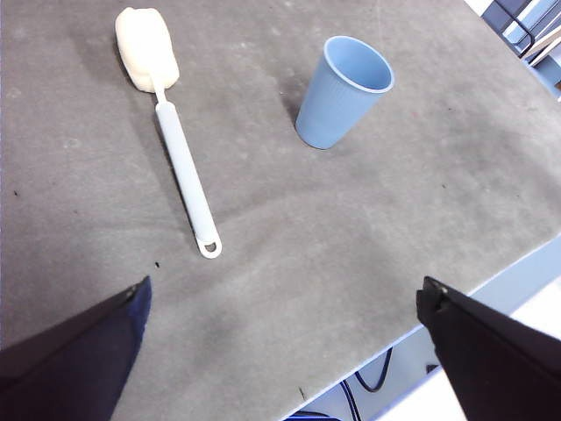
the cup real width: 69 millimetres
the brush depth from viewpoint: 369 millimetres
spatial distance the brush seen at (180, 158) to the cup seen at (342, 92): 173 millimetres
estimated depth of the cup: 402 millimetres
